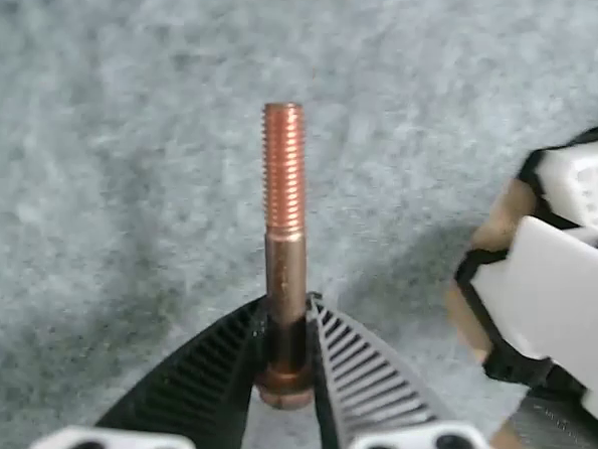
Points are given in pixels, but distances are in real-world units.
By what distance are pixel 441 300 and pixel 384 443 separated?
14.6 centimetres

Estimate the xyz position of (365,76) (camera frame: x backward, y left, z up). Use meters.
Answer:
(-0.156, -0.023, 0.051)

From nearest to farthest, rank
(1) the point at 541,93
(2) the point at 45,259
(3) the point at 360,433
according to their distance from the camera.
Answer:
(3) the point at 360,433 → (2) the point at 45,259 → (1) the point at 541,93

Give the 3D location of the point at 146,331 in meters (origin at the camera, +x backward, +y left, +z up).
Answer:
(-0.176, 0.059, -0.041)

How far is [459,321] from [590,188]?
0.268ft

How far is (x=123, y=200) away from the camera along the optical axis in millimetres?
153

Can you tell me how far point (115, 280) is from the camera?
164 millimetres

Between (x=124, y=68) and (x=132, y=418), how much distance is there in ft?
0.33

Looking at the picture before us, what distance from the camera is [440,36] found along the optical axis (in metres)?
0.16

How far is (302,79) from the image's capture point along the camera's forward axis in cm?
15.1

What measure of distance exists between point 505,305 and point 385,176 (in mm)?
73

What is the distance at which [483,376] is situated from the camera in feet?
0.79

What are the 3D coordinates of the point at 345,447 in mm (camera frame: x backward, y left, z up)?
(-74, -7, -36)

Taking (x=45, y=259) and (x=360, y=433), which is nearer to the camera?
(x=360, y=433)

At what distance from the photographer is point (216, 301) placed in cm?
17.8

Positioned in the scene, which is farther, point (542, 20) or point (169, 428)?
point (542, 20)

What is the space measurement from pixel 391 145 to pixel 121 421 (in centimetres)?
12.8

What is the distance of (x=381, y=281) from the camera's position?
196mm

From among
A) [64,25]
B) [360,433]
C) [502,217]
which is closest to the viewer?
[360,433]

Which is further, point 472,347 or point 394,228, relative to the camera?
point 472,347

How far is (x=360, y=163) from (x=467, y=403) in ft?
0.52

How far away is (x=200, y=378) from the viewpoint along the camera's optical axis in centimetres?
9.4

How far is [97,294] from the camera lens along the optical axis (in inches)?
6.48
